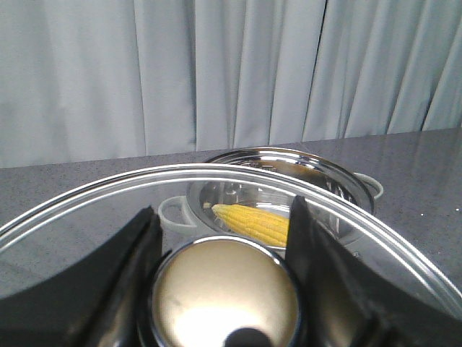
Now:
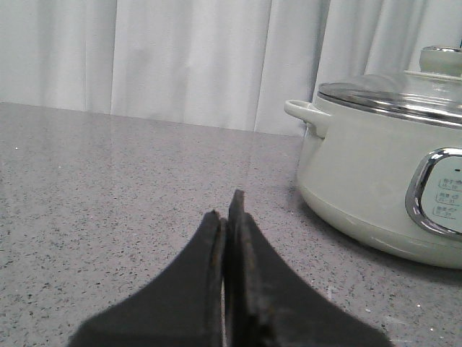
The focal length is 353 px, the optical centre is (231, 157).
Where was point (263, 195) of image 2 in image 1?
hidden
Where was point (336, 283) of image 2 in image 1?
out of view
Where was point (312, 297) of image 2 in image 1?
on the gripper
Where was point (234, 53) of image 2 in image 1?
[109, 87]
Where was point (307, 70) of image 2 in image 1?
[185, 92]
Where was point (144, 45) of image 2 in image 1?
[5, 97]
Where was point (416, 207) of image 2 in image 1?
hidden
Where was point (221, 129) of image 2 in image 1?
[112, 160]
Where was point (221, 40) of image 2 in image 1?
[91, 77]
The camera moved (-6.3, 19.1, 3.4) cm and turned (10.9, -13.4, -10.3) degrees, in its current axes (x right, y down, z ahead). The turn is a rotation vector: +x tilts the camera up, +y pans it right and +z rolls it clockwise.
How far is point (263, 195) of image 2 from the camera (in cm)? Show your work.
Same point in image 1: hidden, so can't triangulate
Depth ≈ 44.1 cm
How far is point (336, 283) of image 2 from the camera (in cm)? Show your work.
Same point in image 1: out of view, so can't triangulate
Depth ≈ 28.5 cm
